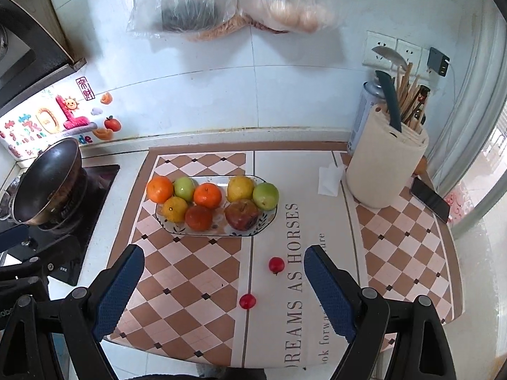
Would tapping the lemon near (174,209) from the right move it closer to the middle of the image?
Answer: no
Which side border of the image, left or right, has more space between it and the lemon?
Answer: right
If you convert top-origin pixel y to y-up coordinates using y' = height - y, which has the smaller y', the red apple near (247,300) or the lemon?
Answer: the red apple
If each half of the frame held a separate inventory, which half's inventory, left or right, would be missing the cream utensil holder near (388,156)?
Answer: left
